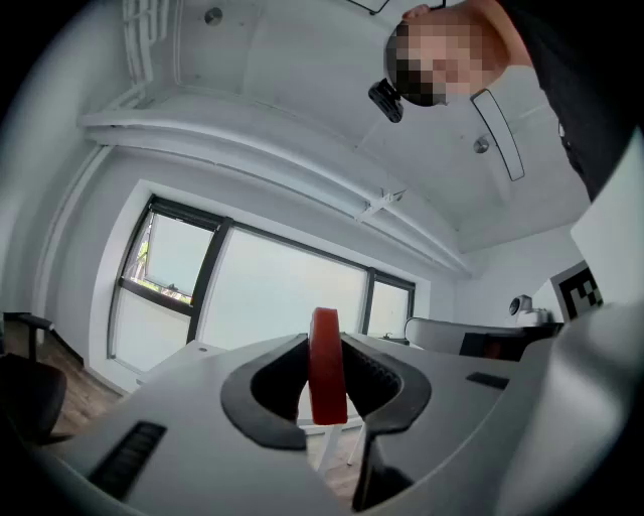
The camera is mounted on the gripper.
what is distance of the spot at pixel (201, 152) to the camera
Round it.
~0.8 m
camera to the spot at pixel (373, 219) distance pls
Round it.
~1.2 m
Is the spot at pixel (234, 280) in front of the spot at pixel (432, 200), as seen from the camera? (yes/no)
yes
